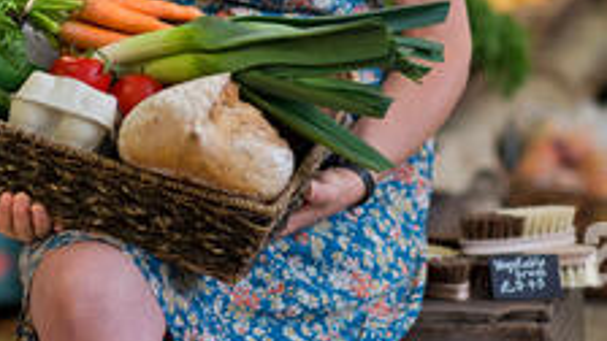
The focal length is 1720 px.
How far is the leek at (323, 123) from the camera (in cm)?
188.0
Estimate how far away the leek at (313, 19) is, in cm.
191.2
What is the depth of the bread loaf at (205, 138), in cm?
178.7
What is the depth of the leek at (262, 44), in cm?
188.3
